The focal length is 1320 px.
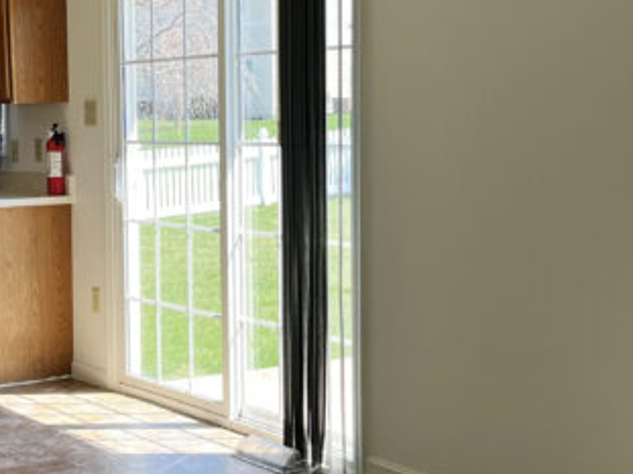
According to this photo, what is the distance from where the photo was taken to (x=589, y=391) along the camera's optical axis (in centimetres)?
370

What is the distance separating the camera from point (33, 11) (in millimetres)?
5719

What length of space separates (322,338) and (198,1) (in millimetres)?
1462

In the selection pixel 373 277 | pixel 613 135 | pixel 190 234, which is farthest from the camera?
pixel 190 234

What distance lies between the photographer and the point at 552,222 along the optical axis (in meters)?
3.76

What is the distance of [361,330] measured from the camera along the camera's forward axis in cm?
437

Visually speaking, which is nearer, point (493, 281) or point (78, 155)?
point (493, 281)

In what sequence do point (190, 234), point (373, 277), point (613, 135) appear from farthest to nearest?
point (190, 234) → point (373, 277) → point (613, 135)

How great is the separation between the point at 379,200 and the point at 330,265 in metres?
0.32

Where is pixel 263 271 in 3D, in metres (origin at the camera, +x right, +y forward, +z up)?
(-0.20, 4.88, -0.13)

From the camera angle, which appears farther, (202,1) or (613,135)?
(202,1)

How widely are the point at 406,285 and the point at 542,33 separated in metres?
0.93

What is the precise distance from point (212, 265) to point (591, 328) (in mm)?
1860

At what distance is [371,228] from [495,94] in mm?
663

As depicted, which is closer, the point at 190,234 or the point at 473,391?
the point at 473,391

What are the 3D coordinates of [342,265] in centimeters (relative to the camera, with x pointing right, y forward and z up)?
(8, 441, -9)

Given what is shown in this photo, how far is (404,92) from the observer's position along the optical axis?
4.16 meters

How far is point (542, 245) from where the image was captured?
379cm

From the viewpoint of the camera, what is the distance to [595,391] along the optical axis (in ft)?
12.1

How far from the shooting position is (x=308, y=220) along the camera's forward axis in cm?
444

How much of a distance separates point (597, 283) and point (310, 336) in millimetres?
1148

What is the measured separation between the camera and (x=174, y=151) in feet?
17.3

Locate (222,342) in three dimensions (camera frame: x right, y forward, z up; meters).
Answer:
(-0.36, 5.05, -0.41)
